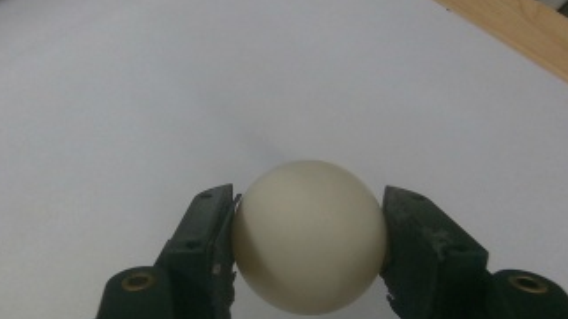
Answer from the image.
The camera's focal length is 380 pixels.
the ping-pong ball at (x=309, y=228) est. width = 0.037 metres.
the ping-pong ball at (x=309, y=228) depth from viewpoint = 0.088 metres.
